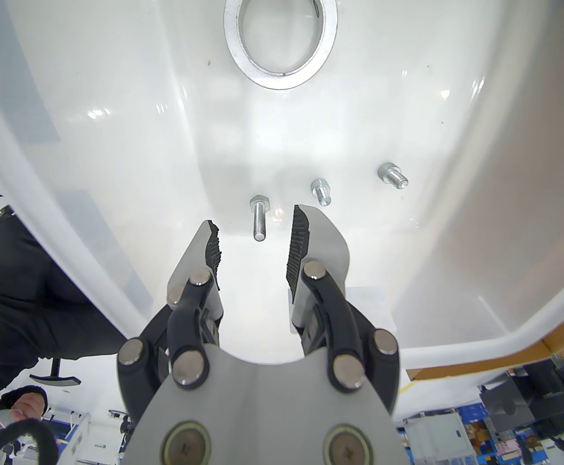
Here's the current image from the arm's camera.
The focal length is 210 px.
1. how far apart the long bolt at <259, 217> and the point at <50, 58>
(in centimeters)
14.5 centimeters
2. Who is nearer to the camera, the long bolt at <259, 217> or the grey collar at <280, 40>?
the grey collar
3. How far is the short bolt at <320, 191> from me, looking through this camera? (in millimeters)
140 millimeters
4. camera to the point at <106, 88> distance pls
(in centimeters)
11.5 centimeters
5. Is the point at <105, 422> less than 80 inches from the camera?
no
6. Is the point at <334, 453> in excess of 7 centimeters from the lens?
no
